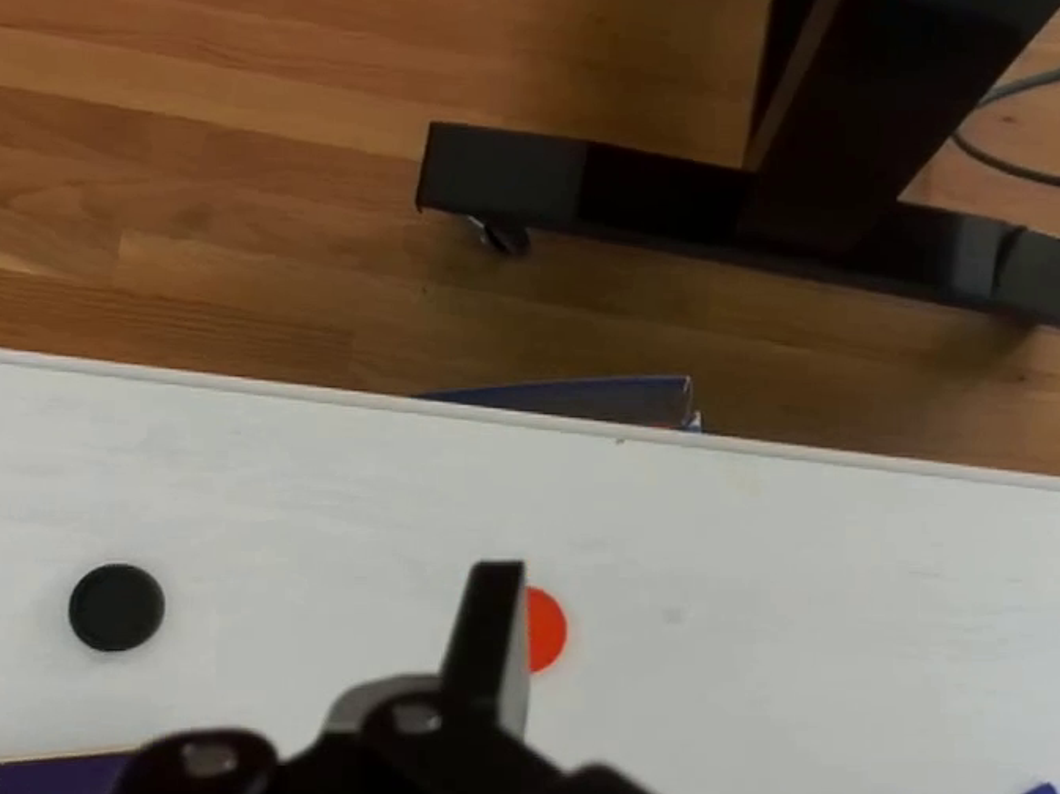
Query: is the black disc @ (118, 597) over 6 centimetres wide
Answer yes or no.
Result: no
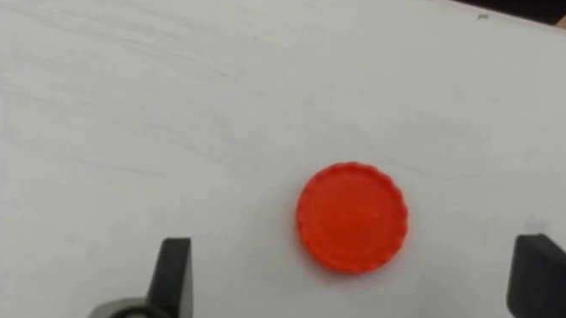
Query: is the orange disc @ (349, 211) over 4.3 centimetres wide
Answer yes or no.
Result: no
